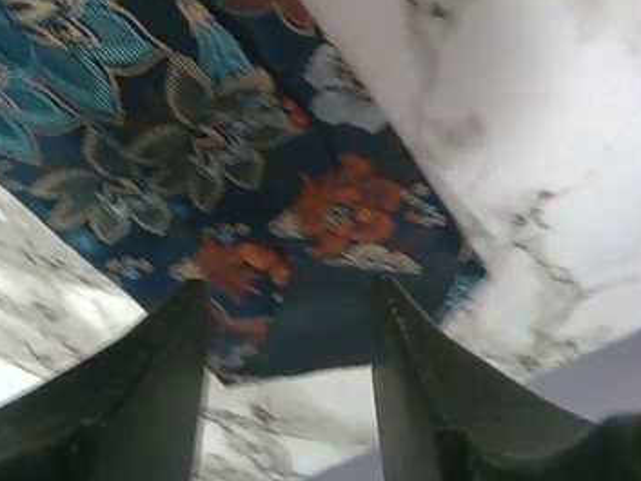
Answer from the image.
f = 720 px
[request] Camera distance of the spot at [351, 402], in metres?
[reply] That's 0.25 m.
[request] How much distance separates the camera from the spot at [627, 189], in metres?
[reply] Roughly 0.18 m from the viewpoint.
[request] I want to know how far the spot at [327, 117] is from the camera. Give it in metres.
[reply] Around 0.15 m.
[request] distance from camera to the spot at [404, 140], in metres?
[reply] It's roughly 0.16 m from the lens.
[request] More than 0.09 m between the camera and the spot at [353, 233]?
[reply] Yes
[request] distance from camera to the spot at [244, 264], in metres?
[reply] Depth: 0.17 m.
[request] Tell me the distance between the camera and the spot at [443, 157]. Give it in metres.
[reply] About 0.17 m from the camera.
